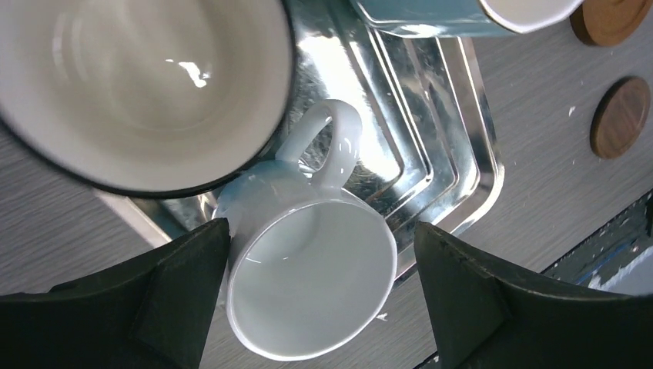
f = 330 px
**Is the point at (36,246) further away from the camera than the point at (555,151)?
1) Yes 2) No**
2)

